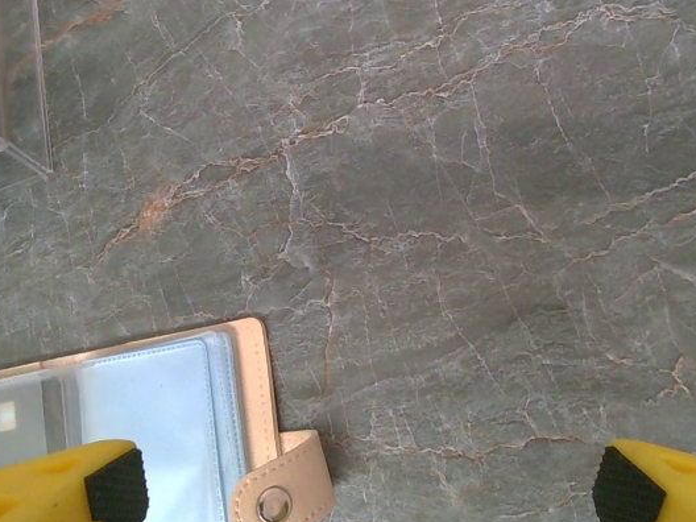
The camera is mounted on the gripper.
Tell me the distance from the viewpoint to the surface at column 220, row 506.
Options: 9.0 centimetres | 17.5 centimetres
17.5 centimetres
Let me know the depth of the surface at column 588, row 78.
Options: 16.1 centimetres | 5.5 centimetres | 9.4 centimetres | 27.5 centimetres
16.1 centimetres
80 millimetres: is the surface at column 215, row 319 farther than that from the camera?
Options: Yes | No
Yes
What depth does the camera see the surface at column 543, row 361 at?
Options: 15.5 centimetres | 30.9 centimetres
15.5 centimetres
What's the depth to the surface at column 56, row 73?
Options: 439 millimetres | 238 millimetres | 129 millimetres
238 millimetres
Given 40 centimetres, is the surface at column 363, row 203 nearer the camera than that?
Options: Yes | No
Yes
